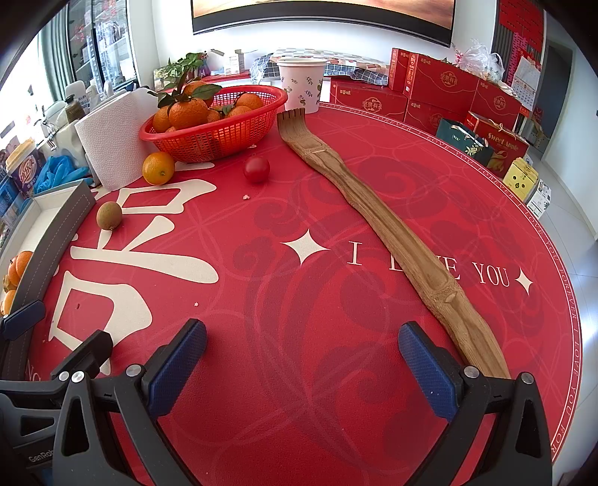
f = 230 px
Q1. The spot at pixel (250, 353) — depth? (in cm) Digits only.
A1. 10.6

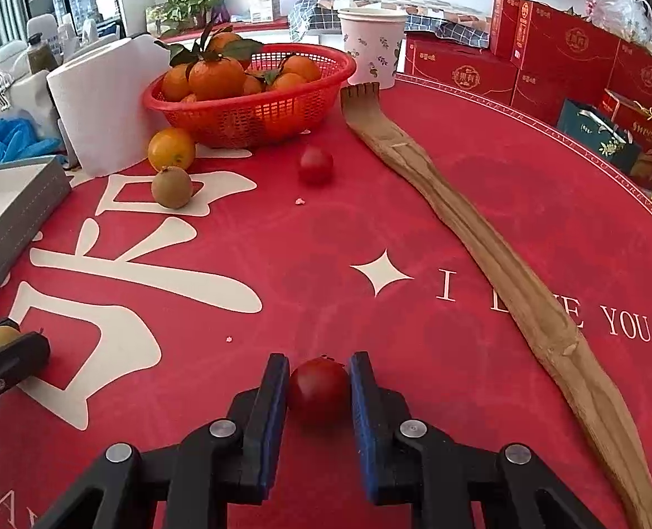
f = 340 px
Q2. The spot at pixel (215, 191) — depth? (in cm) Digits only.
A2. 20.6

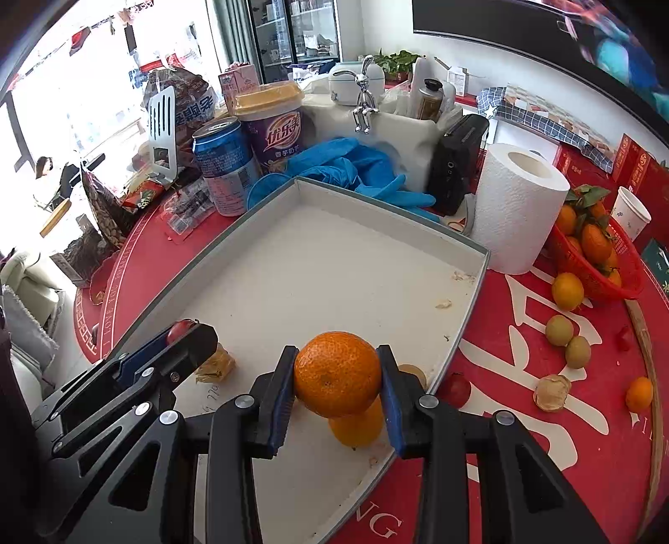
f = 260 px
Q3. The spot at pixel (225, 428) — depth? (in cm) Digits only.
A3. 6.3

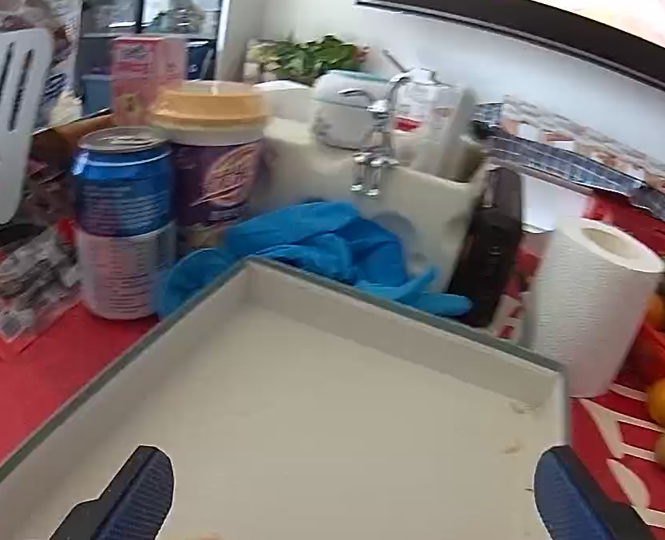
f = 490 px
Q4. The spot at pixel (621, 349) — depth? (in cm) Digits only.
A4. 27.8

